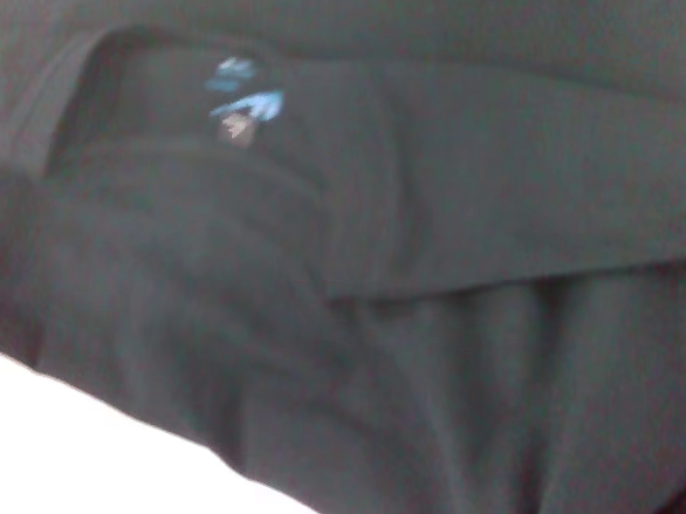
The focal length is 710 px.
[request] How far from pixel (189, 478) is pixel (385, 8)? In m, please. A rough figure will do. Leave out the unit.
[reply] 0.21
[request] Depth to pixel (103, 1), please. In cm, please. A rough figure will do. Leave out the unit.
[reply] 38
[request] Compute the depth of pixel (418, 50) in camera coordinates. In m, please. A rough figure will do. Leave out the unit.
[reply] 0.30
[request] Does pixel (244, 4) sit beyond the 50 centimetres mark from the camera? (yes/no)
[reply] no
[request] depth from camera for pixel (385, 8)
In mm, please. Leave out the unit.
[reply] 306
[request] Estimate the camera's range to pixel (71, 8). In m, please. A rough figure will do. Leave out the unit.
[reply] 0.39
